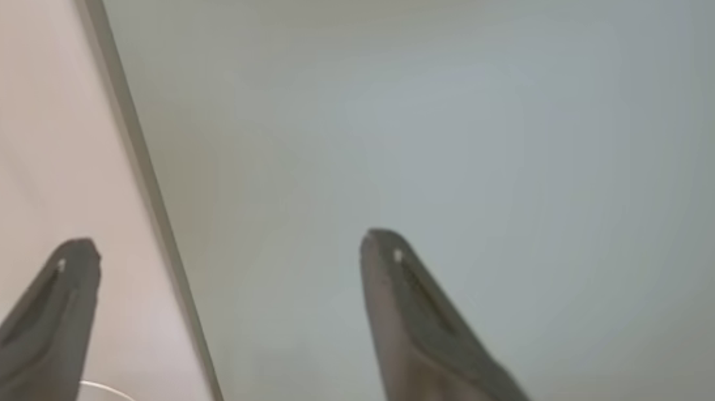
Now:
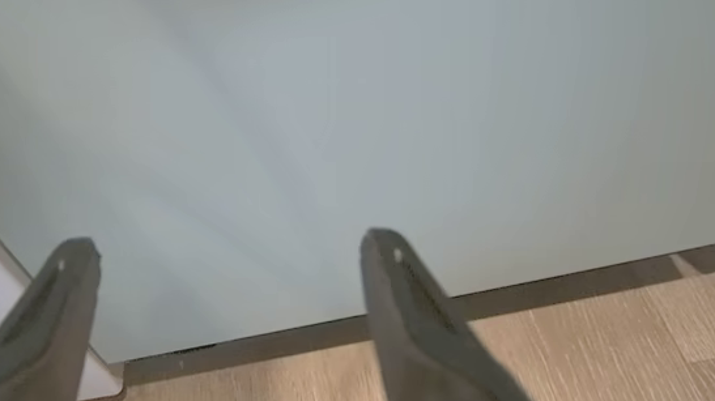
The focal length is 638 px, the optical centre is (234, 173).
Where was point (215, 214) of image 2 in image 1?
[355, 305]
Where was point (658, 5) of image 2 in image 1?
[704, 203]
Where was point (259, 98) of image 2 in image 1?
[411, 224]
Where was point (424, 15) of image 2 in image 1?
[536, 186]
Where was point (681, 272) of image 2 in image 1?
out of view
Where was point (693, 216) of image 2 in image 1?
out of view
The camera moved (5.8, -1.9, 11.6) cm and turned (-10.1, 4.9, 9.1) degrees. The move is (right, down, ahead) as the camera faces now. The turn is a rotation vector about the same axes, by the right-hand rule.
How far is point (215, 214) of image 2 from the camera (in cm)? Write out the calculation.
Match in image 1: (355, 305)
Lens distortion: small
Without the rotation = (355, 305) rotated by (10.1, -4.9, -9.1) degrees = (308, 174)
Shift in x = 308 - 215 = 93 px
Pixels from centre = 308 - 234 = 74 px
Depth = (focal length * move right - pixels from centre * move ahead) / shift = (638 * 5.8 - 74 * 11.6) / 93 = (3700.4 - 858.4) / 93 = 2842 / 93 = 30.6 cm
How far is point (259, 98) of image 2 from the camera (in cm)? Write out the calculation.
Match in image 1: (411, 224)
Lens distortion: small
Without the rotation = (411, 224) rotated by (10.1, -4.9, -9.1) degrees = (351, 88)
Shift in x = 351 - 259 = 92 px
Pixels from centre = 351 - 234 = 117 px
Depth = (focal length * move right - pixels from centre * move ahead) / shift = (638 * 5.8 - 117 * 11.6) / 92 = (3700.4 - 1357.2) / 92 = 2343.2 / 92 = 25.5 cm
